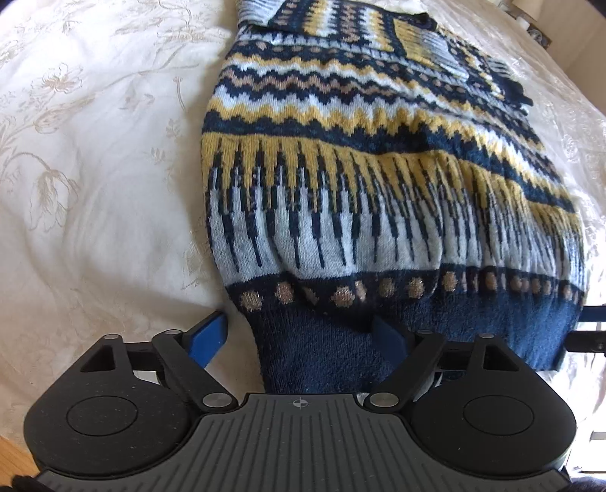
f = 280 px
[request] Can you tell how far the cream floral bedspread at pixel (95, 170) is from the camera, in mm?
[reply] ~120 mm.
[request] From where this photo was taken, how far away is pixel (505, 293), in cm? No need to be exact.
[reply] ~15 cm.
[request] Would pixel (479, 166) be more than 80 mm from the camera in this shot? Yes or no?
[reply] Yes.
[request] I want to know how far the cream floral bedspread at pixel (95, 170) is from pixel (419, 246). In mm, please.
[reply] ~183 mm.
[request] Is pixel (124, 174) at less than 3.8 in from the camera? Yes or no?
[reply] No.
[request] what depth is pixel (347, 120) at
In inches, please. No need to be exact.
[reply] ~7 in.
